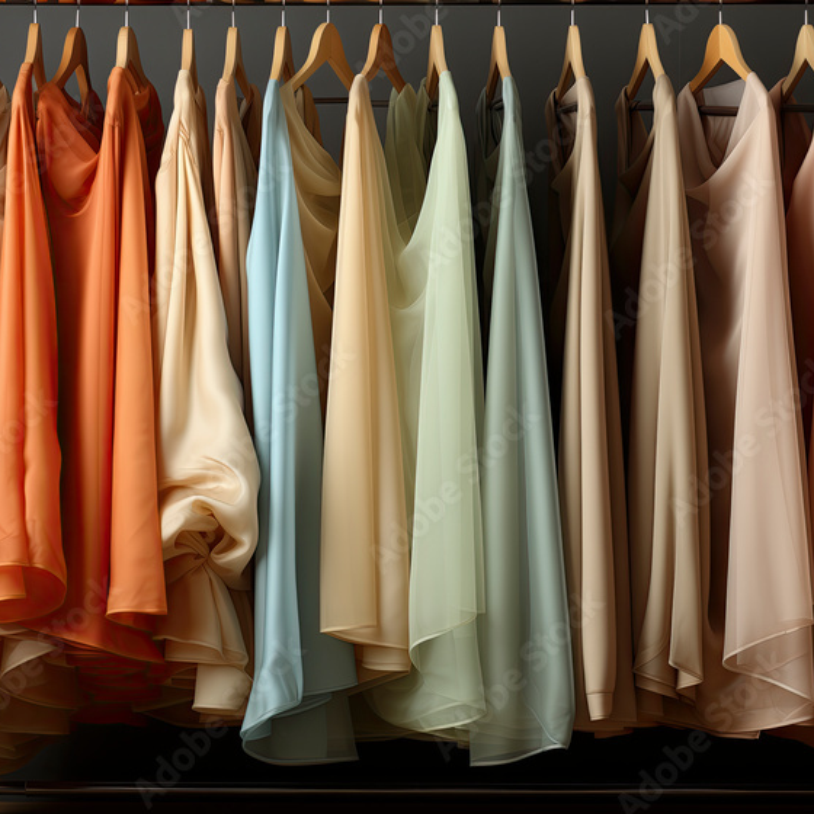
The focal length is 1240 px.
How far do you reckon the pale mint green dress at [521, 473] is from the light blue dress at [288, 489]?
0.33 metres.

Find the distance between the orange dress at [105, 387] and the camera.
1.73 metres.

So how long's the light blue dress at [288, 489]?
0.95 metres.

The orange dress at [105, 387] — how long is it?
0.89 metres.

